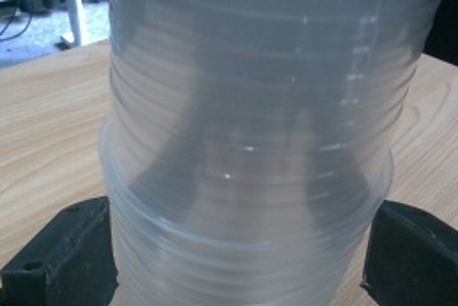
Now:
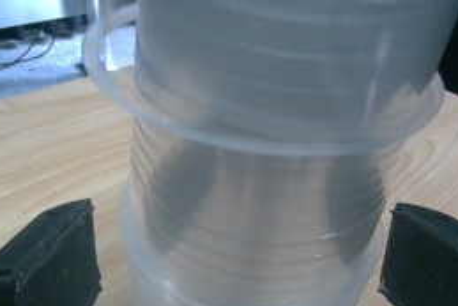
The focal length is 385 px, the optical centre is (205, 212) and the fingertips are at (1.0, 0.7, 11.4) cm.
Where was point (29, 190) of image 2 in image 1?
[6, 168]
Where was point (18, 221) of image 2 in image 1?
out of view
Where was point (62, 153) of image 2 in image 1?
[41, 129]
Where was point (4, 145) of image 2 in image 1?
out of view
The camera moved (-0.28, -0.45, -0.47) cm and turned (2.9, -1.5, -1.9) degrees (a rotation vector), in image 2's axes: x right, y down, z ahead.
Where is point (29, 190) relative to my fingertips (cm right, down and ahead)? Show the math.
Match in image 1: (6, 168)
Lens distortion: small
Corrected for the turn = (6, 168) rotated by (-2.9, 1.5, 1.9) degrees = (21, 182)
Parallax in x = 21 − 29 = -8 px, too small to triangulate
Estimated depth ≈ 24.3 cm
Right of the camera = (x − centre x) × depth / focal length = (29 − 205) × 24.3 / 385 = -11.1 cm
Down from the camera = (y − centre y) × depth / focal length = (190 − 212) × 24.3 / 385 = -1.4 cm
From the fingertips = (right, down, depth) − fingertips = (-11.1, -1.4, 24.3) − (1.0, 0.7, 11.4) = (-12.1, -2.1, 12.9) cm
Between the fingers? no
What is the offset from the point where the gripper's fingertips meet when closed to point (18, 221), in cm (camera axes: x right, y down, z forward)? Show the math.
Match in image 1: out of view, so can't triangulate
Estimated depth ≈ 22.3 cm
Right of the camera = (x − centre x) × depth / focal length = (18 − 205) × 22.3 / 385 = -10.8 cm
Down from the camera = (y − centre y) × depth / focal length = (221 − 212) × 22.3 / 385 = 0.5 cm
From the fingertips = (right, down, depth) − fingertips = (-10.8, 0.5, 22.3) − (1.0, 0.7, 11.4) = (-11.8, -0.2, 10.9) cm
Between the fingers? no
